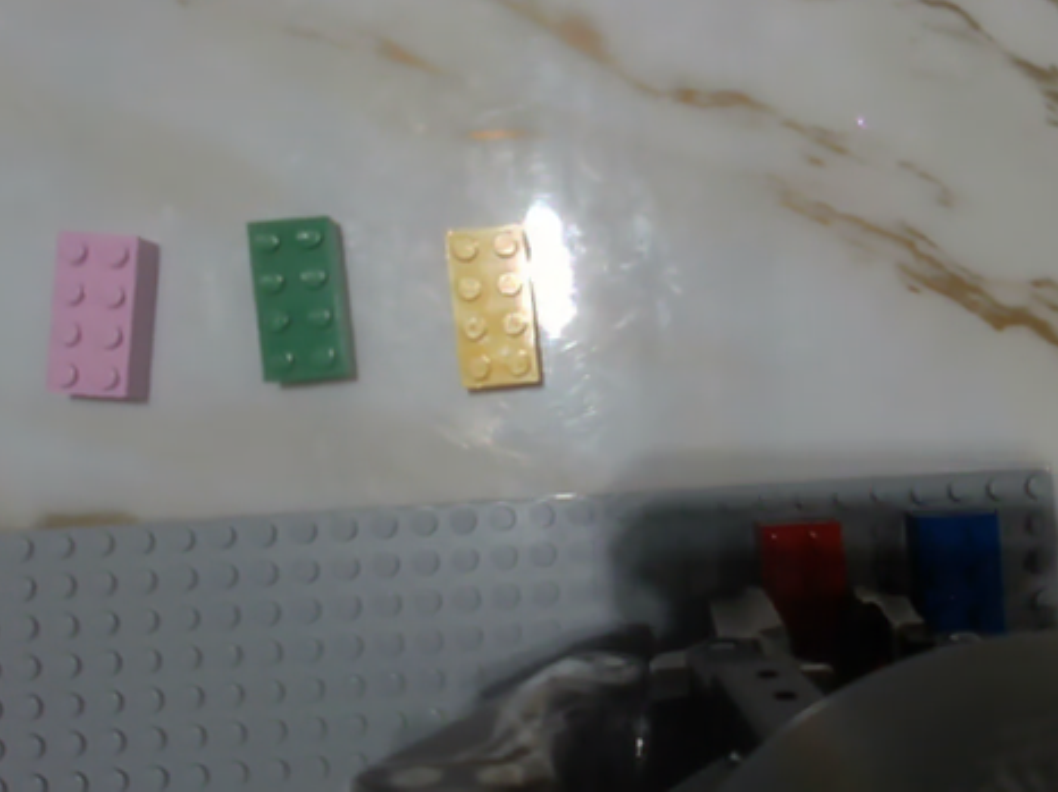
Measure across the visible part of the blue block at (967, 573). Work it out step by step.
Actual span ~ 1.7 cm
Endpoints: (914, 577), (1000, 571)
Span in pixels = sqrt((1000 - 914)**2 + (577 - 571)**2) = 86 px
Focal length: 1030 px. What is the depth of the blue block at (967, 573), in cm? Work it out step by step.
Distance = focal length * actual span / span in pixels = 1030 * 1.7 / 86 = 20.4 cm
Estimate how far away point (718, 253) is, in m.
0.22
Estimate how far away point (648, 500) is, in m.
0.21
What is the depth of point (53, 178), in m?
0.21
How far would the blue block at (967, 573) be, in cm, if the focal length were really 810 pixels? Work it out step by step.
Distance = focal length * actual span / span in pixels = 810 * 1.7 / 86 = 16.0 cm
